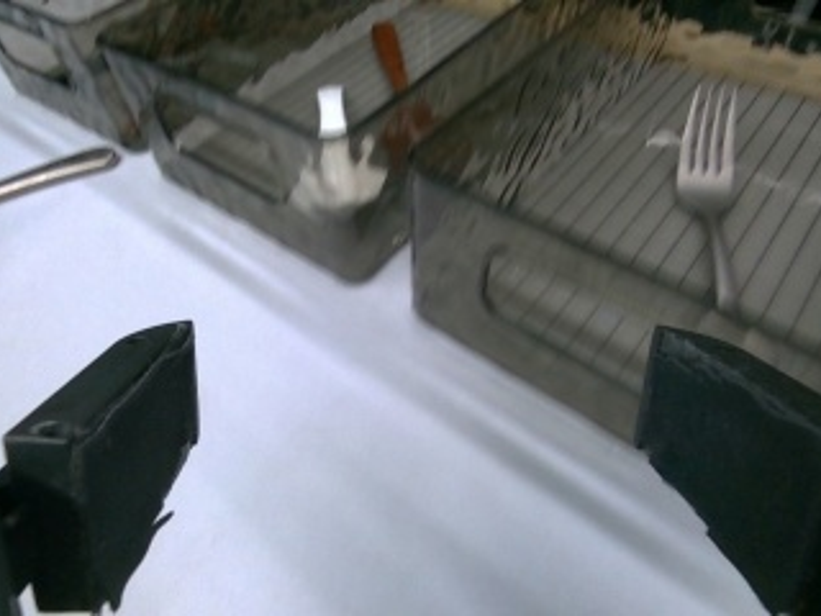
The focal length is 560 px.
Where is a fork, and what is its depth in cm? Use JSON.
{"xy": [706, 147], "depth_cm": 27.5}
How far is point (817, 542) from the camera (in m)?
0.062
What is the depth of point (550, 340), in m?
0.180
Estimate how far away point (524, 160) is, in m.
0.248
